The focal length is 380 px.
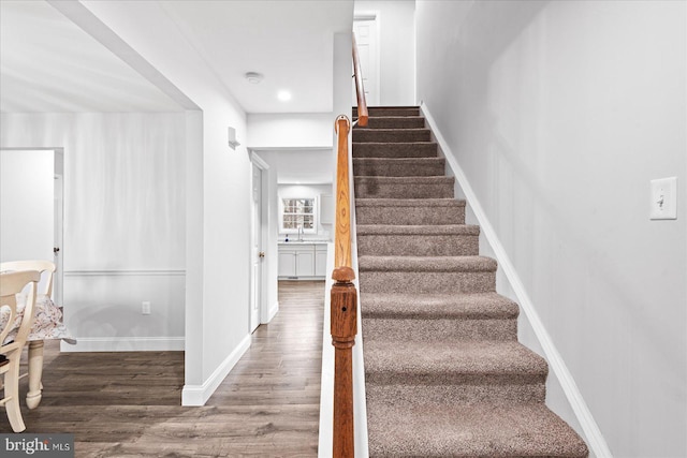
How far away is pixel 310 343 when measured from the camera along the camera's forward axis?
3.97 meters

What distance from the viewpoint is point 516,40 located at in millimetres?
1985

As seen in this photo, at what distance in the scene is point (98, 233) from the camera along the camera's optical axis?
12.6 feet

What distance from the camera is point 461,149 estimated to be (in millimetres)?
2873

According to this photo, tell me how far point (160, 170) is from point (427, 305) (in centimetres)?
316

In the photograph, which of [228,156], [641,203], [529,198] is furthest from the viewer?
[228,156]

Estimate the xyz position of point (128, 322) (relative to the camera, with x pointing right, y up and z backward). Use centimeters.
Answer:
(-219, -95, -386)

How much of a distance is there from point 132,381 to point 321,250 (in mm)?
5429

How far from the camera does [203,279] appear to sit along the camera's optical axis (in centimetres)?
271

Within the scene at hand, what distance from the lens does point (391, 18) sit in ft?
18.0

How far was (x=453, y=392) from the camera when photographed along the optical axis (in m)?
1.63

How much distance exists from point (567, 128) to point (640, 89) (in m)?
0.39

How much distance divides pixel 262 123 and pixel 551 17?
112 inches

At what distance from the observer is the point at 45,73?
9.09ft

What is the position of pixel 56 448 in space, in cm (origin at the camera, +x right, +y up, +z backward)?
(-162, -124, -214)

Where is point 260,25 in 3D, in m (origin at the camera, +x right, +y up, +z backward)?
(-0.49, 1.21, -2.24)

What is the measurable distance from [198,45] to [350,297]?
7.41 ft

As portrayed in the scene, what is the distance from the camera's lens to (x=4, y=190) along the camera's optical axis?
4625 mm

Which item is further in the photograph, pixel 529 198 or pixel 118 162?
pixel 118 162

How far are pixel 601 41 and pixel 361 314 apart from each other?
1.47 metres

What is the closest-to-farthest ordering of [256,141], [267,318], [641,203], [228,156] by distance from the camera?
[641,203]
[228,156]
[256,141]
[267,318]

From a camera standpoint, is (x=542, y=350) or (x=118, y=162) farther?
(x=118, y=162)

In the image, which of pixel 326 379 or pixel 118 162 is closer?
pixel 326 379
